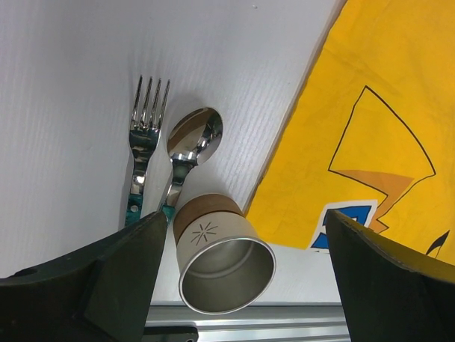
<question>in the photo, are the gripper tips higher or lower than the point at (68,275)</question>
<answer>In the photo, the gripper tips appear higher than the point at (68,275).</answer>
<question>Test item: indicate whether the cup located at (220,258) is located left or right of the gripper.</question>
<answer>The answer is left.</answer>
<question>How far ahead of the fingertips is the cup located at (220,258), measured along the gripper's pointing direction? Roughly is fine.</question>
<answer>About 4cm along the axis.</answer>
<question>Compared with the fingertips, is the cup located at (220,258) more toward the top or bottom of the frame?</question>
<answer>The cup located at (220,258) is closer to the bottom edge than the fingertips.</answer>
